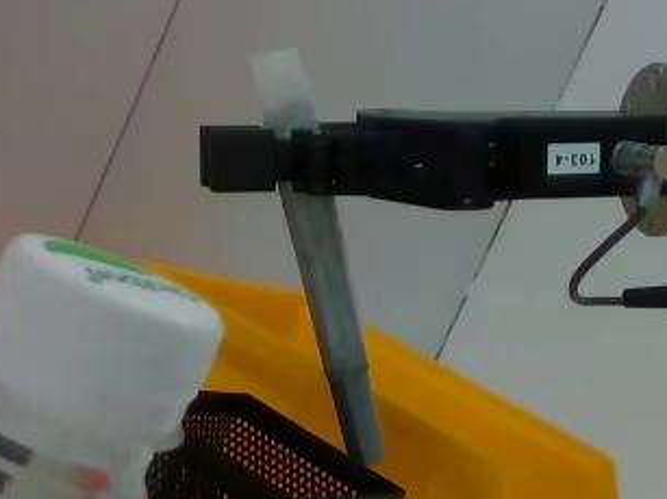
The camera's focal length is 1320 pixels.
Seen from the camera, the point at (587,491) lies at a depth of 583 mm.
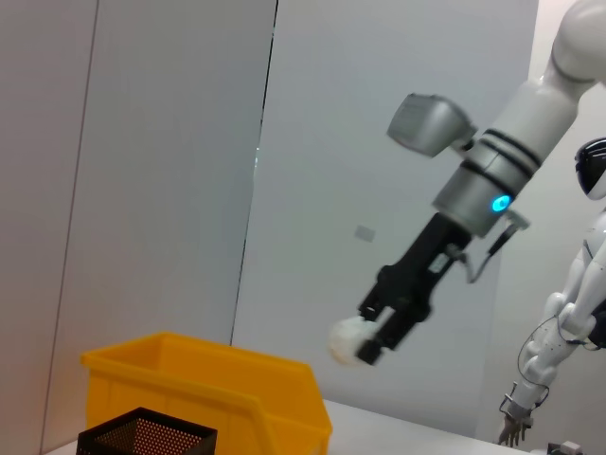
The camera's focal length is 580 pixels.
Seen from the camera, the point at (114,320) lies at a depth of 671 mm.
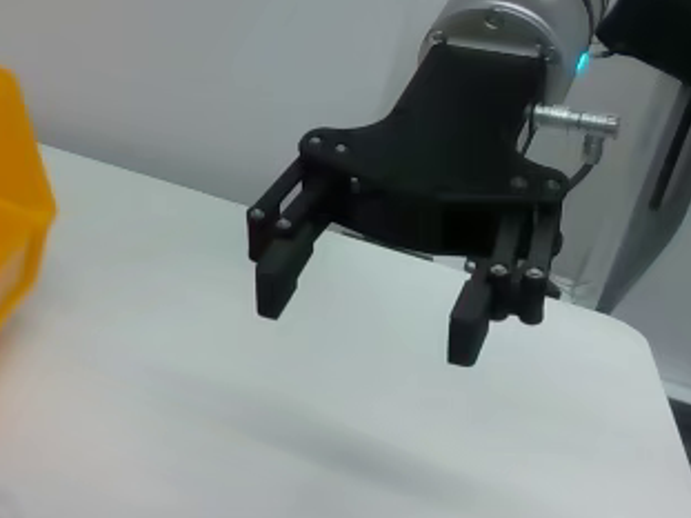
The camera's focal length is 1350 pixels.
Seen from the camera, the point at (72,265) lies at a depth of 733 mm.
